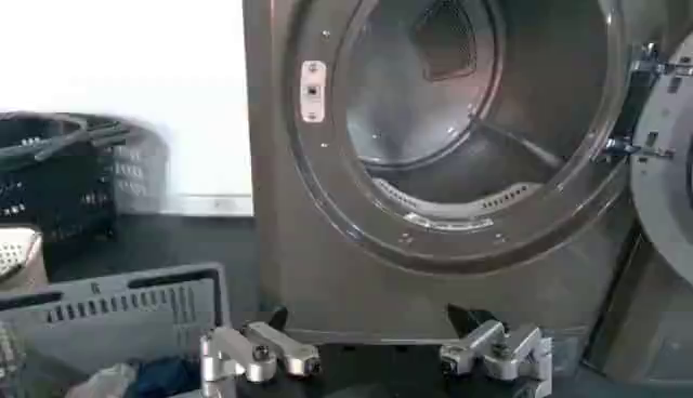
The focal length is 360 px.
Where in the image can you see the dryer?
[434,270]

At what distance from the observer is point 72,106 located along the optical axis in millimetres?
590

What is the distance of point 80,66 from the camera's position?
0.562 metres

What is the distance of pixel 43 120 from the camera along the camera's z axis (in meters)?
0.563

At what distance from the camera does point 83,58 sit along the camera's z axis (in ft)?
1.829
